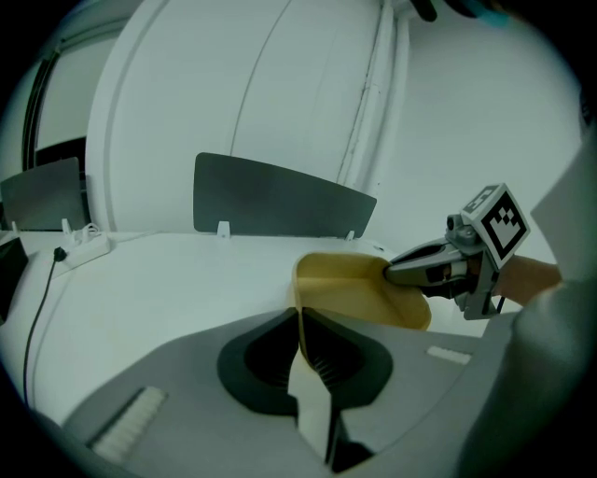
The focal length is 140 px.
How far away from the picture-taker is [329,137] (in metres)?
0.56

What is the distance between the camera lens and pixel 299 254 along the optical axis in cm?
48.2

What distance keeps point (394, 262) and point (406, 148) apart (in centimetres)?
96.4

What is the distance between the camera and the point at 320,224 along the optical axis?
60.0 cm

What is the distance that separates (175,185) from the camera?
0.38m

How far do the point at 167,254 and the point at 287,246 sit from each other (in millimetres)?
372

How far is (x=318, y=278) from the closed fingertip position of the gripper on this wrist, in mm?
56

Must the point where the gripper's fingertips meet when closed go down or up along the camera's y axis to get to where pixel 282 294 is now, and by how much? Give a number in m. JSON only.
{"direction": "down", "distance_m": 0.074}

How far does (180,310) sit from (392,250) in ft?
3.34

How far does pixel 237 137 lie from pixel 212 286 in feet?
1.57

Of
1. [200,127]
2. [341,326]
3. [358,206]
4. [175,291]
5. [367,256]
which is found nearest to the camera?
[341,326]

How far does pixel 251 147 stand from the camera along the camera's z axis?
17.74 inches

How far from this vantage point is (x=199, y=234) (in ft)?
1.35

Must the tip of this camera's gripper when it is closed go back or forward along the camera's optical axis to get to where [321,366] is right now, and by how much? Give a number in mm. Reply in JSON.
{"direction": "back", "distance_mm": 32}

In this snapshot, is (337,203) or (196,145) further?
(337,203)

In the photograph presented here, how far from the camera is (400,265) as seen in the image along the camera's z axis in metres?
0.17

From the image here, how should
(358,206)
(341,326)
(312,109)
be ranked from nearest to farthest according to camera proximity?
(341,326)
(312,109)
(358,206)

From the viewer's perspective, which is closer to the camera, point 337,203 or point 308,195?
point 308,195

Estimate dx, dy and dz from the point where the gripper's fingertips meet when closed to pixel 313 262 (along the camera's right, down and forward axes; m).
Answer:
(0.009, -0.026, 0.042)

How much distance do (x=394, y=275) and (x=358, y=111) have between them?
2.587ft

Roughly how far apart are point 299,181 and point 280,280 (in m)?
0.33

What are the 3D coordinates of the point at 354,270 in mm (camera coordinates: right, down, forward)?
(74, 43, 175)

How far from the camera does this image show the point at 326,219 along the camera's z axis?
0.60 meters

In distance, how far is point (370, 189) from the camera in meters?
0.72

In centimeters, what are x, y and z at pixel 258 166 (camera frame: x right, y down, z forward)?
(-11.5, -21.0, 38.2)

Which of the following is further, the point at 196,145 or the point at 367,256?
the point at 196,145

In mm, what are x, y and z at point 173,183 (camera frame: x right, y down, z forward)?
(-427, -188, 375)
